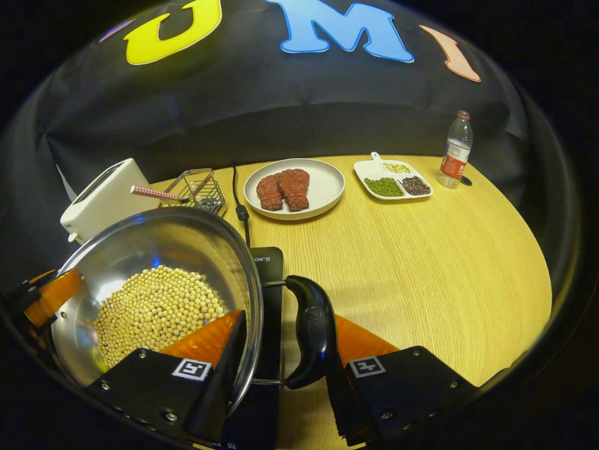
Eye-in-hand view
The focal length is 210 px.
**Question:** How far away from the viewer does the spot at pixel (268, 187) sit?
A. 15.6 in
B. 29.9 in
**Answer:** A

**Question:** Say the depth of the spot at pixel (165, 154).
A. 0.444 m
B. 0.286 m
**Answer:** A

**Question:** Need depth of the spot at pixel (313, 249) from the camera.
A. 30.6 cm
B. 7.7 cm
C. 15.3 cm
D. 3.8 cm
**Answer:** A

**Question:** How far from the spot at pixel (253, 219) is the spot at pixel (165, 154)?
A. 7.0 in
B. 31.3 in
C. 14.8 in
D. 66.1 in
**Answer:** C

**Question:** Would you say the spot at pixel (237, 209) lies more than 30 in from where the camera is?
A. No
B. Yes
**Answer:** A

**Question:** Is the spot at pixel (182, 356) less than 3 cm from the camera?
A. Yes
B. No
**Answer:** B

